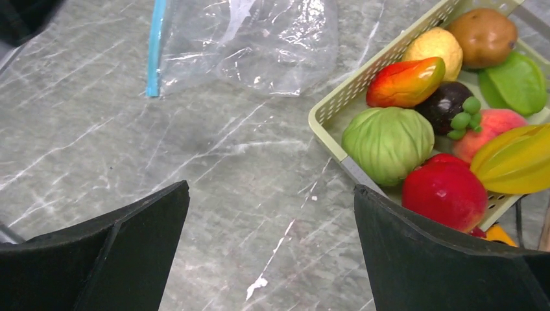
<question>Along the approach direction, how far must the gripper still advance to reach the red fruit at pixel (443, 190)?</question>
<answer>5.7 centimeters</answer>
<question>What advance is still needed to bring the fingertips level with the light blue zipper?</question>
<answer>25.3 centimeters</answer>
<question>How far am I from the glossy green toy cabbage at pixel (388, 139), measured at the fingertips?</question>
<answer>18.6 centimeters</answer>
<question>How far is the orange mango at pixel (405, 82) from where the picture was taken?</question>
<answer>30.3 centimeters</answer>
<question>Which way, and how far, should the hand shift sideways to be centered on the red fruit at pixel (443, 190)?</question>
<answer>Right 15.4 centimeters</answer>
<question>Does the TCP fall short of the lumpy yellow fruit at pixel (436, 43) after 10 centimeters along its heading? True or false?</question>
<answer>True</answer>
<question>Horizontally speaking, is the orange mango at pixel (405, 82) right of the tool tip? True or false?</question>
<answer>True</answer>
